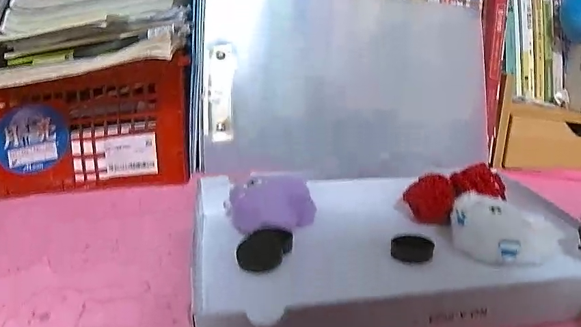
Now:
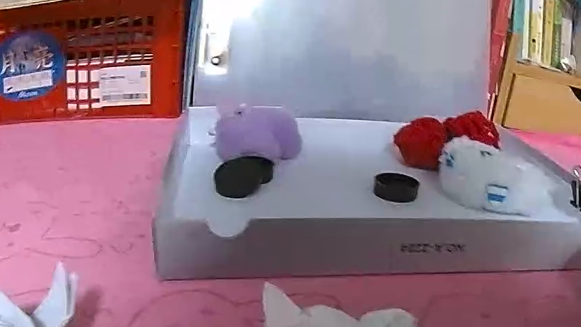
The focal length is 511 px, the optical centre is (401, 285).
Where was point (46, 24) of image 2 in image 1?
[47, 97]
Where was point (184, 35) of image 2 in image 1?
[186, 102]
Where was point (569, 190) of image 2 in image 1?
[577, 236]
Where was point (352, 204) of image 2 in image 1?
[373, 272]
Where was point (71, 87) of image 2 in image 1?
[77, 158]
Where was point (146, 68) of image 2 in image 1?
[151, 137]
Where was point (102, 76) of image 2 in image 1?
[108, 146]
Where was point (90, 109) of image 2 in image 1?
[98, 180]
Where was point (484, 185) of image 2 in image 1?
[497, 242]
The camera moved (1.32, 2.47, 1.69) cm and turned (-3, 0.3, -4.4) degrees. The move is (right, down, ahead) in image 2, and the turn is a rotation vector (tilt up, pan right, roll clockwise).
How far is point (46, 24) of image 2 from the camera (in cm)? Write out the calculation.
Match in image 1: (47, 97)
Lens distortion: too large to triangulate
Depth by eye ≈ 38.9 cm
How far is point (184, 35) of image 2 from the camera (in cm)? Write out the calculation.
Match in image 1: (186, 102)
Lens distortion: too large to triangulate
Depth by eye ≈ 44.6 cm
